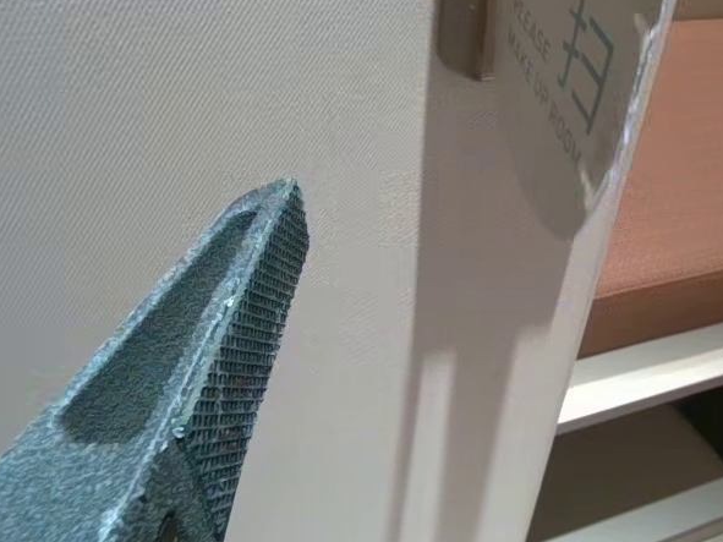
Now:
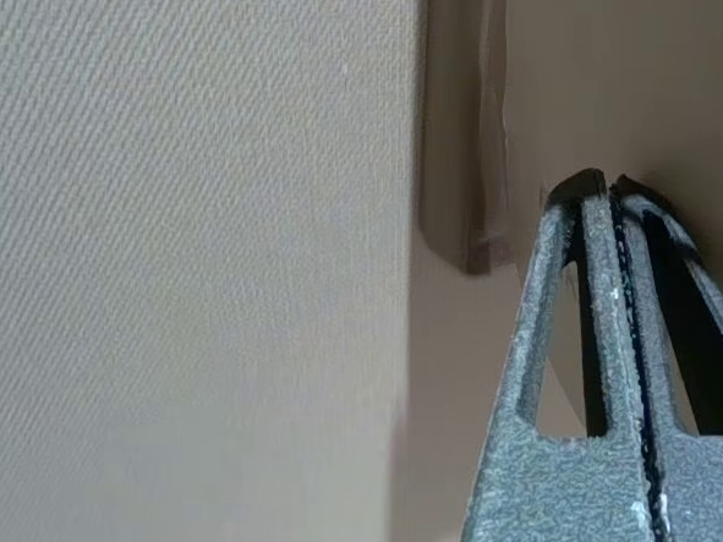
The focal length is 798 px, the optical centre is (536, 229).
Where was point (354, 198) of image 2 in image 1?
[389, 24]
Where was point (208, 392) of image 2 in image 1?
[272, 180]
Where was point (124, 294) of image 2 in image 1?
[222, 84]
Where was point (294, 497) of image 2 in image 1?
[326, 292]
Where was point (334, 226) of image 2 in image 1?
[374, 46]
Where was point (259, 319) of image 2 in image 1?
[314, 120]
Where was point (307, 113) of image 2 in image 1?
out of view
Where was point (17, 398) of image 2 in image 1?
[138, 164]
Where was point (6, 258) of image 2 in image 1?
[147, 43]
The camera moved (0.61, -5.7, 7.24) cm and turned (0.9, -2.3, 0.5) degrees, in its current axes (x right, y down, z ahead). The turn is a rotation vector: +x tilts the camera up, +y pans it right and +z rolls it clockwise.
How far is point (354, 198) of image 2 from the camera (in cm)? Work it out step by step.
In image 1: (389, 24)
Lens distortion: small
Without the rotation = (389, 24) rotated by (-0.9, 2.3, -0.5) degrees = (421, 40)
Parallax in y = 40 − 198 = -158 px
Pixels from centre = 40 − 229 = -189 px
Depth = (focal length × move down − pixels from centre × move ahead) ÷ parallax = (798 × (-5.7) − (-189) × 7.24) ÷ (-158) = (-4548.6 − (-1368.36)) ÷ (-158) = -3180.24 ÷ (-158) = 20.1 cm
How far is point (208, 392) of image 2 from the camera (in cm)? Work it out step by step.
In image 1: (272, 180)
Lens distortion: small
Without the rotation = (272, 180) rotated by (-0.9, 2.3, -0.5) degrees = (307, 195)
Parallax in y = 195 − 392 = -197 px
Pixels from centre = 195 − 229 = -34 px
Depth = (focal length × move down − pixels from centre × move ahead) ÷ parallax = (798 × (-5.7) − (-34) × 7.24) ÷ (-197) = (-4548.6 − (-246.16)) ÷ (-197) = -4302.44 ÷ (-197) = 21.8 cm
